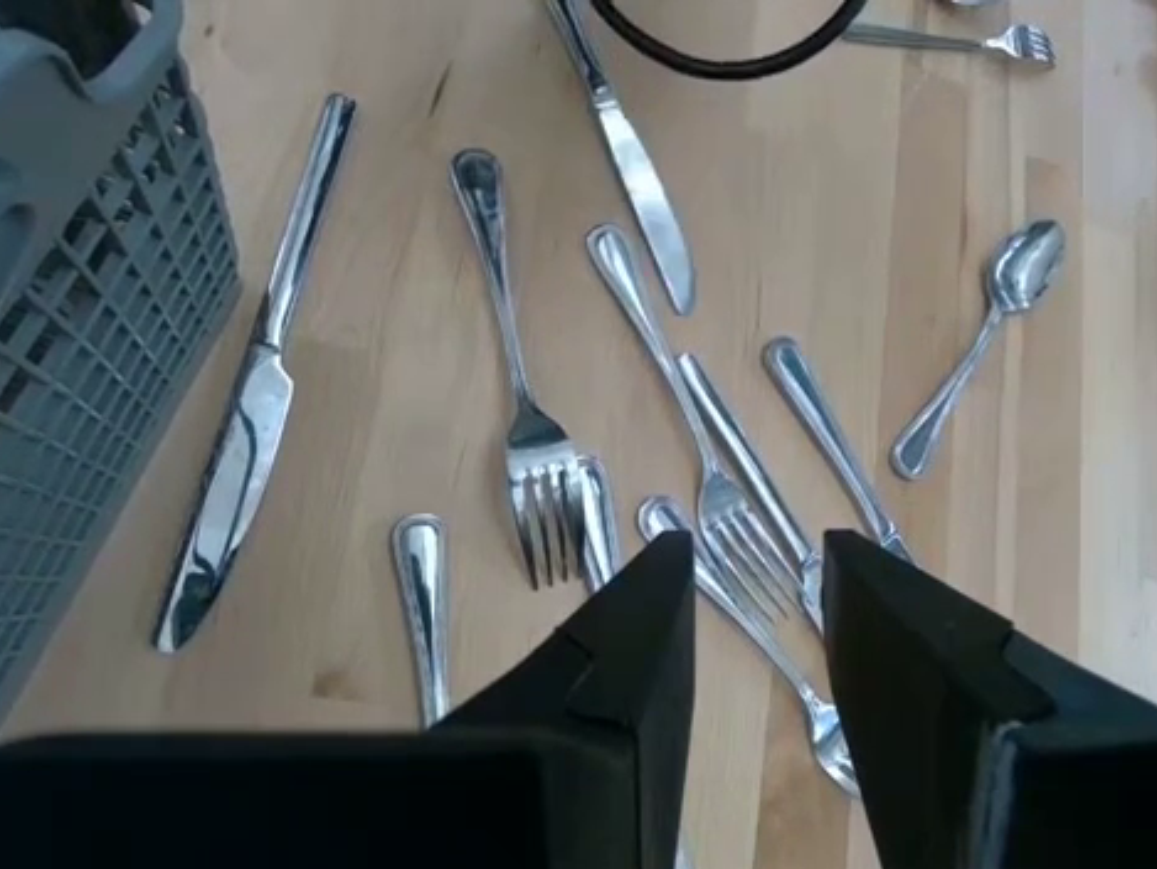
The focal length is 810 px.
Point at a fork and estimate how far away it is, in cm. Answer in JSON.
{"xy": [543, 460], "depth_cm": 31.3}
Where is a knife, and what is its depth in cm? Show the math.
Position in the image: (265, 391)
Opposite edges: (184, 643), (354, 109)
Span in the image = √((354 - 184)² + (643 - 109)²) = 560 px
Actual span ≈ 21.5 cm
Depth = focal length · actual span / span in the image = 810 · 21.5 / 560 = 31.1 cm
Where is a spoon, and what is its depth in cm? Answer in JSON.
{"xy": [1020, 270], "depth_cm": 44.7}
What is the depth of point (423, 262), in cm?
33.0
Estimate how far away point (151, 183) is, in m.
0.175
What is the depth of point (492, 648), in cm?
31.5
